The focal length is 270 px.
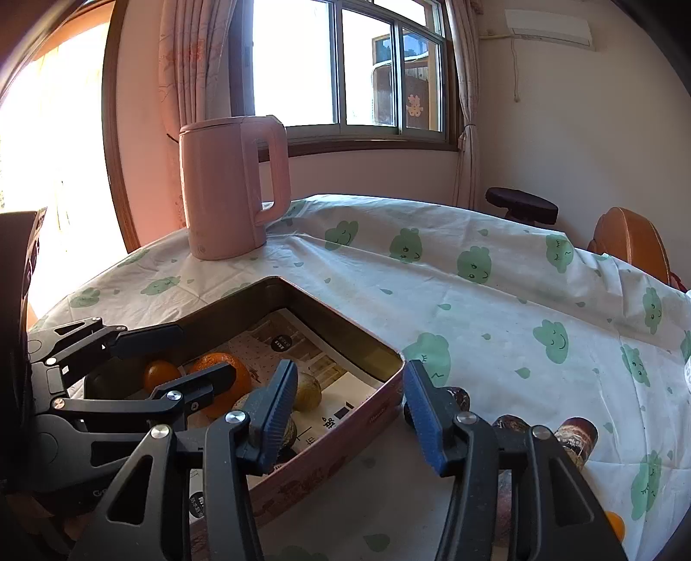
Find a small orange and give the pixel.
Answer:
(613, 524)

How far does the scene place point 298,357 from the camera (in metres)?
0.208

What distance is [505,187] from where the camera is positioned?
1.924m

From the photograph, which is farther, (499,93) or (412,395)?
(499,93)

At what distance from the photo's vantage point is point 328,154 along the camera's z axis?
3.967 feet

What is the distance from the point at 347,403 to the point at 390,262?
20.3 cm

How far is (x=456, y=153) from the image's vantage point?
1.879 m

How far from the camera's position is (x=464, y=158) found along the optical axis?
1842mm

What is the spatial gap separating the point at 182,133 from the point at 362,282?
342 millimetres

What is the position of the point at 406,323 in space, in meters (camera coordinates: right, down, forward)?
(0.052, 0.024, 0.236)

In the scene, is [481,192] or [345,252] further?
[481,192]

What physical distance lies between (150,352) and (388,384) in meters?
0.160

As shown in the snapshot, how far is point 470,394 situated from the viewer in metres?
0.169

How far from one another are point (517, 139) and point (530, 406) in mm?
2457

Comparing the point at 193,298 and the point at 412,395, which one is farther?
the point at 193,298

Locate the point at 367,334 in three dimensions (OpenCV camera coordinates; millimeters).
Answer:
(12, 23, 164)

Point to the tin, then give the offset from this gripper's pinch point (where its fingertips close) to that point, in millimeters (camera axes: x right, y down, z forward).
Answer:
(346, 436), offset (-2, 32, -11)

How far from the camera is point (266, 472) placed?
0.215ft

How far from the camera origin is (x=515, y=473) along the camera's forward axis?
0.060 metres

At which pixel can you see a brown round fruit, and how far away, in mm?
[309, 391], 163 mm
